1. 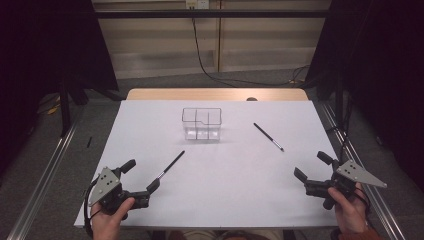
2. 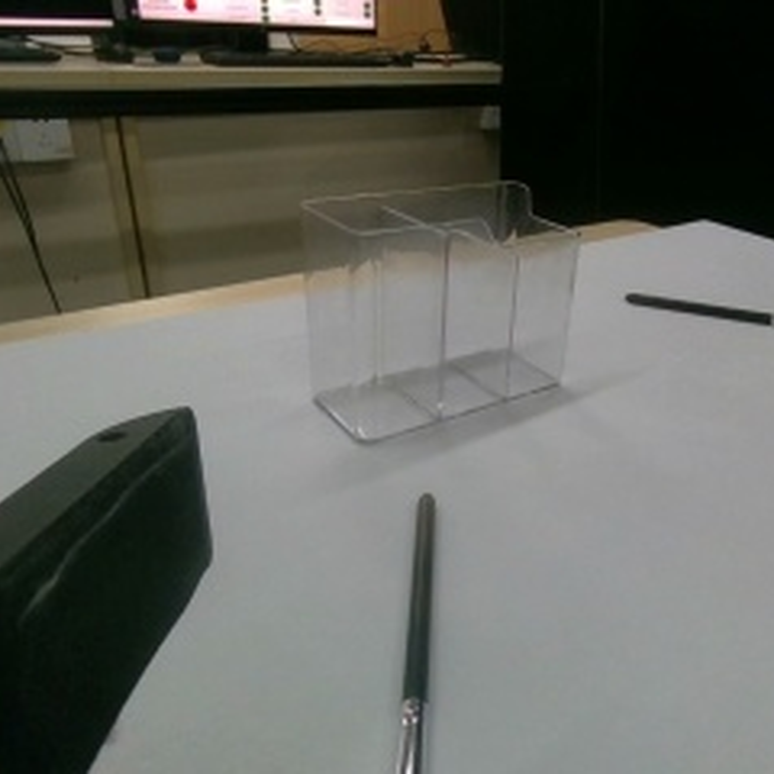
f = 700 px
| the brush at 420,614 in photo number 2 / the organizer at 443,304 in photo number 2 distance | 13.6 cm. |
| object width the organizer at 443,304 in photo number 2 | 13.3 cm. |
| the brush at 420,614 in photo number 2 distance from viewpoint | 23.0 cm. |
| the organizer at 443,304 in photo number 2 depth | 30.8 cm. |
